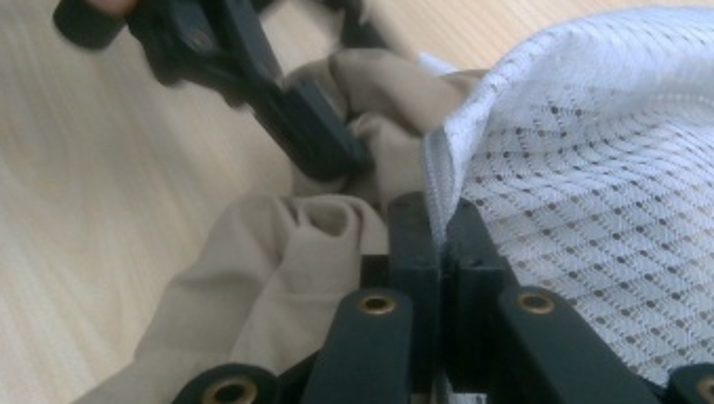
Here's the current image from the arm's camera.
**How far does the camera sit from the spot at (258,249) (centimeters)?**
18.4 cm

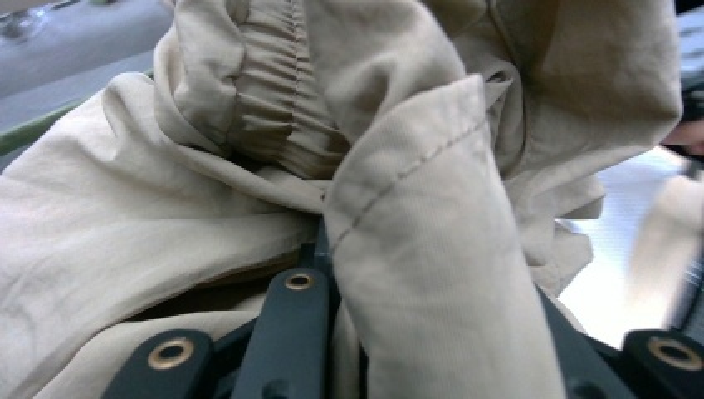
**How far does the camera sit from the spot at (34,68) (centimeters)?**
153.0 cm

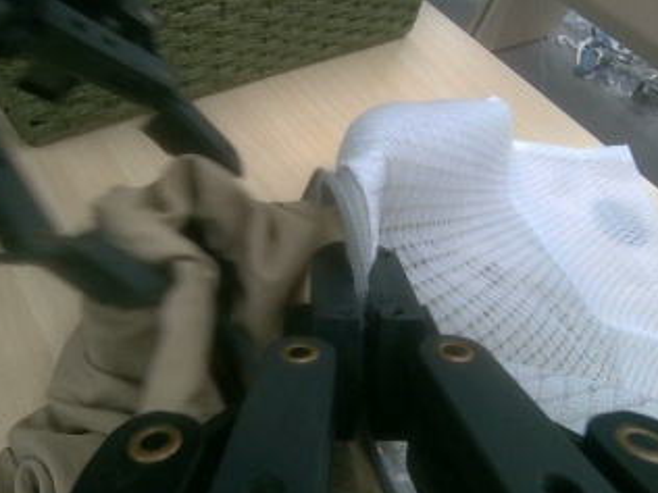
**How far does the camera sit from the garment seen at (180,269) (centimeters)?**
15.7 cm

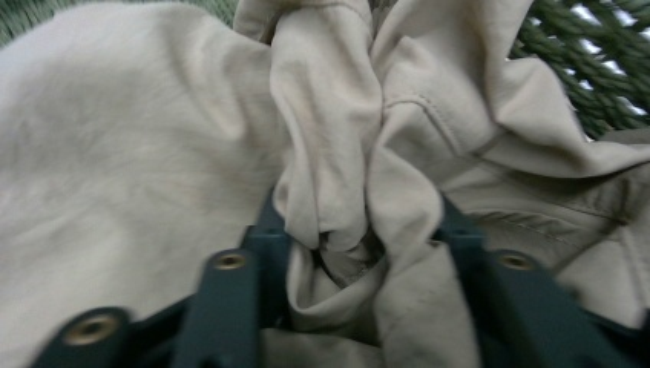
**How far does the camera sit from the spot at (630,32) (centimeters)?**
17.3 cm

